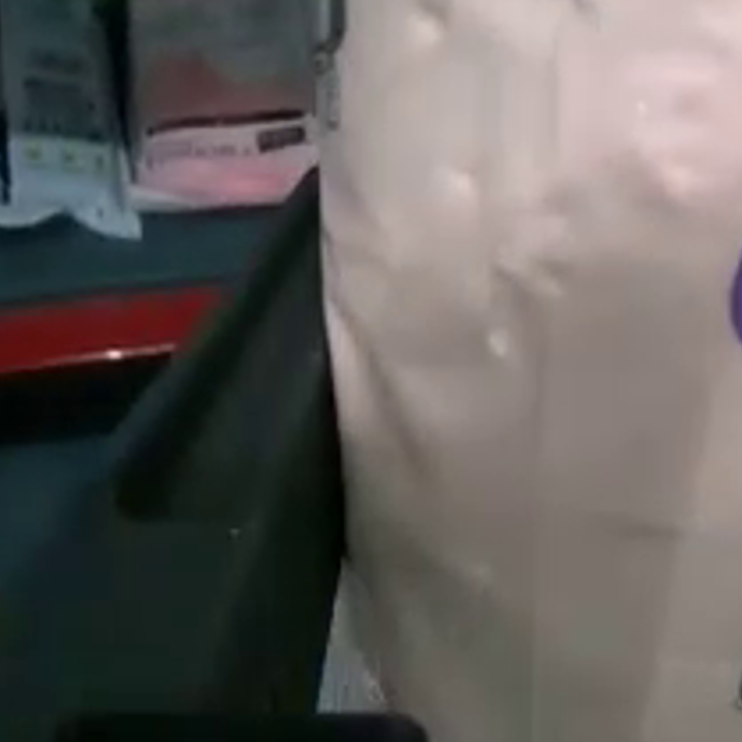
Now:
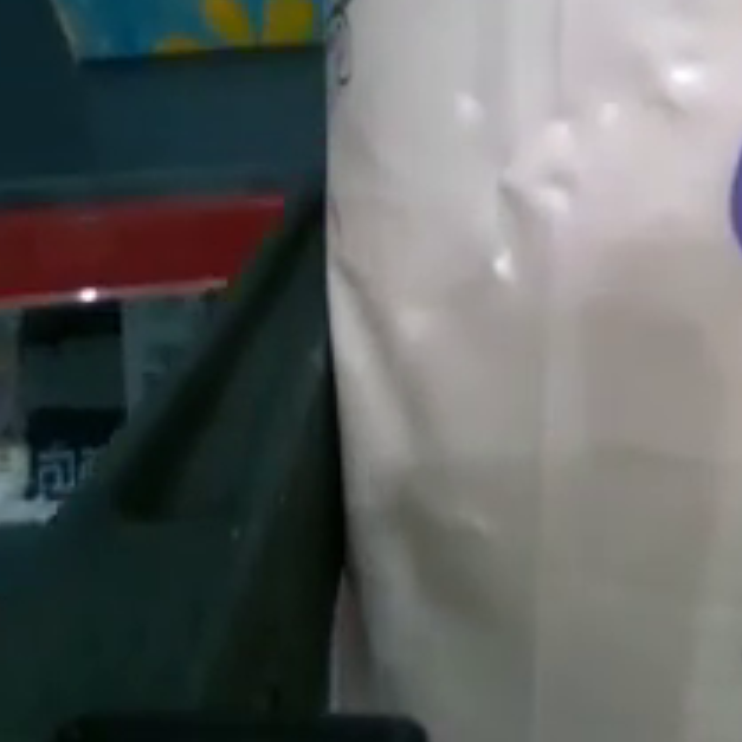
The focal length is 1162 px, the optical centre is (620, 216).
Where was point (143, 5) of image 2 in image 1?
out of view
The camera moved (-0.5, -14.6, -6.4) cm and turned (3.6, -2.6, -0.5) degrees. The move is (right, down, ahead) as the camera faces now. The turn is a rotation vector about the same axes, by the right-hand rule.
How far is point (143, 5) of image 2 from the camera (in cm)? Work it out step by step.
Same point in image 1: out of view, so can't triangulate
Depth ≈ 43.3 cm
